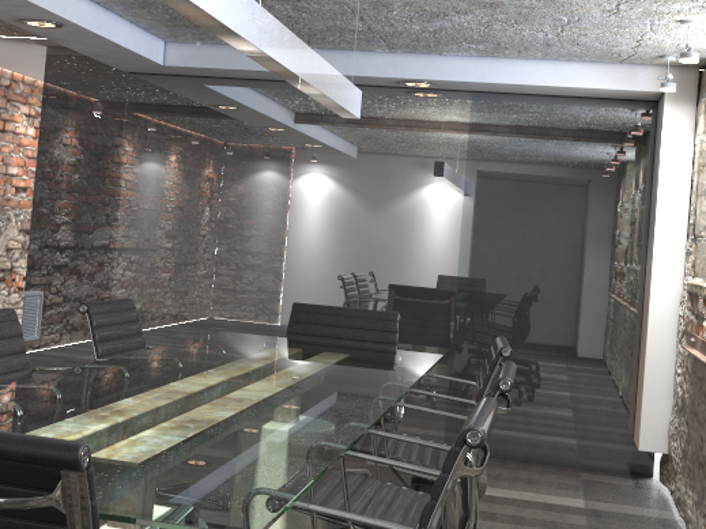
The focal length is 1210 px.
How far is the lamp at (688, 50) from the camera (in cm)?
499.6
